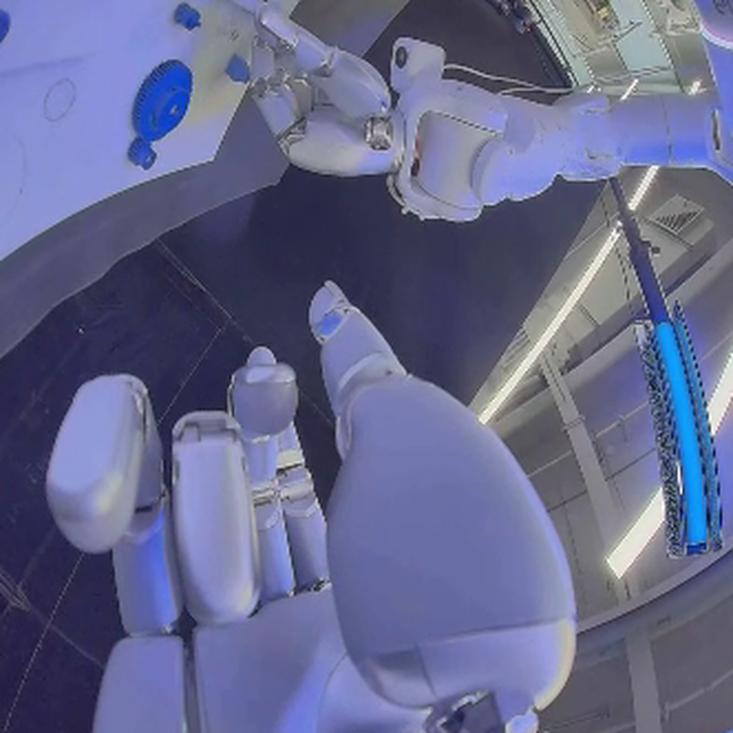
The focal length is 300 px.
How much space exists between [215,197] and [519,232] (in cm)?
123.3

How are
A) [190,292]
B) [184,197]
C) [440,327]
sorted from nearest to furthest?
1. [184,197]
2. [190,292]
3. [440,327]

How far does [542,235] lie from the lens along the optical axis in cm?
123.9

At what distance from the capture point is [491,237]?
1.188 metres

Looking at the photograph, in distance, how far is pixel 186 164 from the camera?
301 mm

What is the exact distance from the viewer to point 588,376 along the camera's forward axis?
8.264 feet

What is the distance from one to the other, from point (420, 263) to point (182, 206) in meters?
0.932

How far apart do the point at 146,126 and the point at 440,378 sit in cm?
127.7

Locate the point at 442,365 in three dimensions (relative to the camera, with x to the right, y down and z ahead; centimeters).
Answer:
(34.0, -0.7, 131.8)

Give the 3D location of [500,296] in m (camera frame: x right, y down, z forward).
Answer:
(0.602, -0.261, 1.279)

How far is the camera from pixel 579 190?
1.214m

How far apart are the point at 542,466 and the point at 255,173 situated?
2947mm

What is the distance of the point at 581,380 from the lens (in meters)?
2.533

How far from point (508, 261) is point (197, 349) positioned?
126.9 cm

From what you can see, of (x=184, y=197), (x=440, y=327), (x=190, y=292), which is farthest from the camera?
(x=440, y=327)

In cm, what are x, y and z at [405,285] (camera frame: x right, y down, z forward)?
(15.3, -25.6, 117.0)

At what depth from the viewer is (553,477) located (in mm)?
2497

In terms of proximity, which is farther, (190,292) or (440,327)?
(440,327)

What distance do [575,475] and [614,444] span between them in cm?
44.8

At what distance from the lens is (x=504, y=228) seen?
118.9 centimetres

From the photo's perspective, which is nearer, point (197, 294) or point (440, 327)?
point (197, 294)

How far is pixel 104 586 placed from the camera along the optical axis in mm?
439
